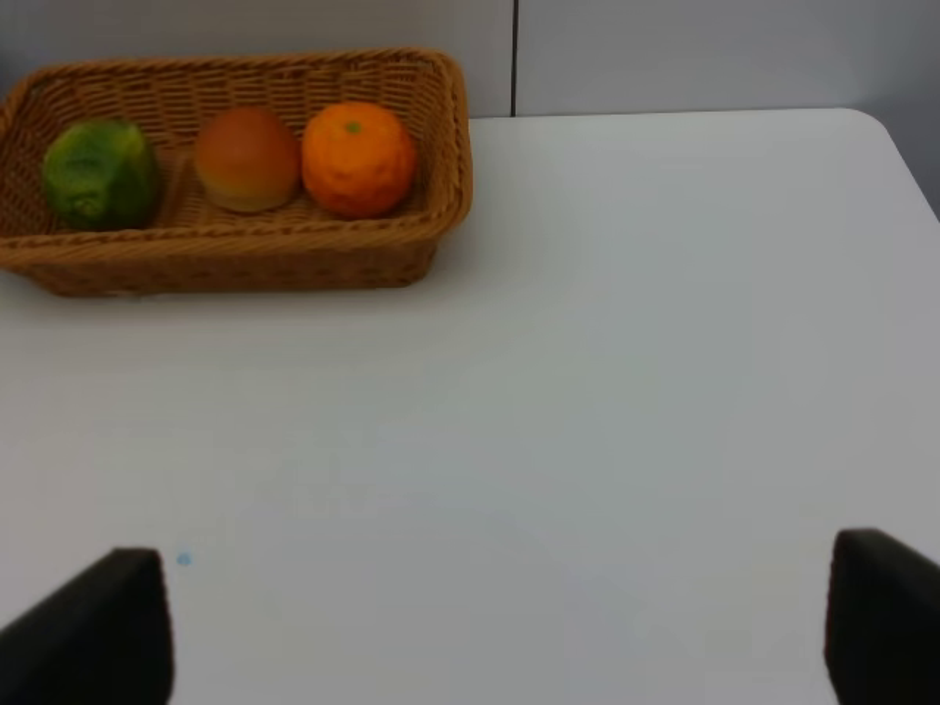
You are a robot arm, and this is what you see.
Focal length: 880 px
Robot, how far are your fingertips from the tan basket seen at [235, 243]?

approximately 40.3 cm

